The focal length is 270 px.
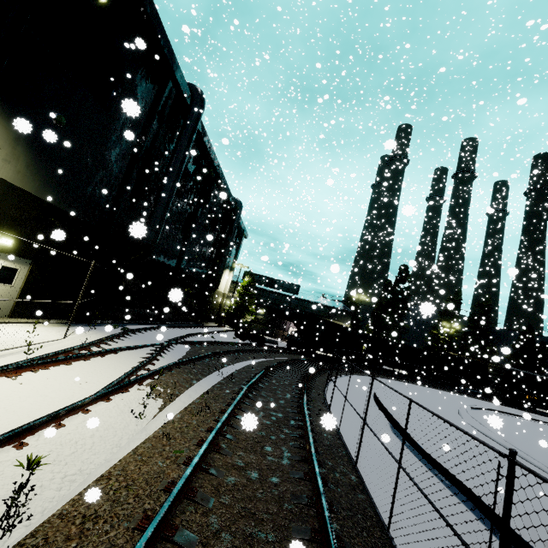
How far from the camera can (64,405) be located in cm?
528

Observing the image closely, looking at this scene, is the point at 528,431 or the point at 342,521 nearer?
the point at 342,521

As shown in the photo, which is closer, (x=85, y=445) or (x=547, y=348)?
(x=85, y=445)

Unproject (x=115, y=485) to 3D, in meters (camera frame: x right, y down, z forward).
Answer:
(-2.18, 2.89, 3.75)

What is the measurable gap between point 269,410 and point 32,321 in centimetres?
1099

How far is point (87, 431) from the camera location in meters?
4.68

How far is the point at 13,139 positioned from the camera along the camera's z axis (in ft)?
31.7

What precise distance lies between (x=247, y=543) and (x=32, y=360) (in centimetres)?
655

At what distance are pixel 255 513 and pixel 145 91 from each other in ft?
63.4

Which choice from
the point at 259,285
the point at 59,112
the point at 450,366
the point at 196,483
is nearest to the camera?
the point at 196,483

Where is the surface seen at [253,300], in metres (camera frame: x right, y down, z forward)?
(-3.18, 4.26, 43.31)

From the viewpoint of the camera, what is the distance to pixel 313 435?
23.9 feet

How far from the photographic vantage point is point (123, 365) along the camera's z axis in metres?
8.74

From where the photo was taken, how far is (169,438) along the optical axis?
15.8 feet

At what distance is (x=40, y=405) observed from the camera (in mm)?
5062

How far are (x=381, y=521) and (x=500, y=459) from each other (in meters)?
8.76

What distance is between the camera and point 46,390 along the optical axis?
226 inches

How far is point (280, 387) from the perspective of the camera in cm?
1183

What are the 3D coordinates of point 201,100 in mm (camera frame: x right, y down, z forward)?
(-4815, -11539, 18234)

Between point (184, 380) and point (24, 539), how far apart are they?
656cm

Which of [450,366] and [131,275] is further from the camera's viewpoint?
[450,366]

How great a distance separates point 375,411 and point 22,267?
16.6 meters

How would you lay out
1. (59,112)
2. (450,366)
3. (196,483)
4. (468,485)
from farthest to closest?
(450,366), (59,112), (468,485), (196,483)
